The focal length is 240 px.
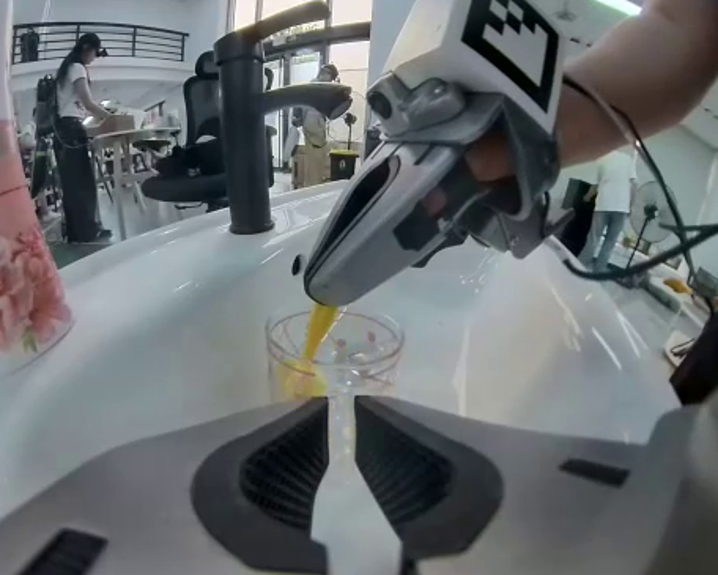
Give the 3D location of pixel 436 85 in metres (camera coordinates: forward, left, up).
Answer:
(0.089, -0.039, 0.095)

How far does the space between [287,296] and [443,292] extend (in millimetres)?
253

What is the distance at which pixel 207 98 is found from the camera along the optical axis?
2.924 feet

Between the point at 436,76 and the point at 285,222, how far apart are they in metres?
0.20

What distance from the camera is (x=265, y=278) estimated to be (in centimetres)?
18.1

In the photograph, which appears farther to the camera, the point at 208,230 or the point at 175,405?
the point at 208,230

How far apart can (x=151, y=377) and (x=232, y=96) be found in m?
0.21

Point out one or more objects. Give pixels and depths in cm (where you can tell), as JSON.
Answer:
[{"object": "cup", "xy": [358, 344]}, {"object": "tap", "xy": [247, 126], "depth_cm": 16.0}, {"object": "brush", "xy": [321, 334], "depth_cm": 15.4}, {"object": "sink", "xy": [144, 331], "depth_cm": 9.7}]

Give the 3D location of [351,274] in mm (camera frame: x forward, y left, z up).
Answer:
(120, 4, 6)

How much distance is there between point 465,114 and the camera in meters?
0.08

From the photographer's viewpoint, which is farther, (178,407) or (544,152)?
(178,407)

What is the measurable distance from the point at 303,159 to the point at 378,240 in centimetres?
348.3

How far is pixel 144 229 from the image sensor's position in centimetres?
140.4

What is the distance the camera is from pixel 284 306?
0.670ft

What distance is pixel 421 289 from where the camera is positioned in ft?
1.22

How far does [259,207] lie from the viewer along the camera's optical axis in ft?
0.67

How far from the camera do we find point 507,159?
9.1cm

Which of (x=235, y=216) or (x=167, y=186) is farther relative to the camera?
(x=167, y=186)
